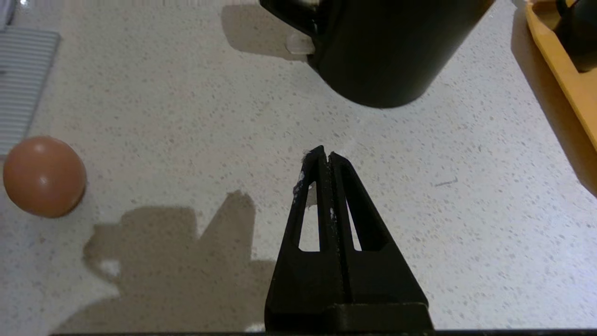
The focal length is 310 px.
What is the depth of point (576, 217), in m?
0.292
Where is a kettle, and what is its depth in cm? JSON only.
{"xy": [392, 52], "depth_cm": 23.8}
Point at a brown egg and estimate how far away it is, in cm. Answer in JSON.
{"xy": [45, 177], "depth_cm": 20.4}
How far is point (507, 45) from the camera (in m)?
0.361
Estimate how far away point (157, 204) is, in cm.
24.5
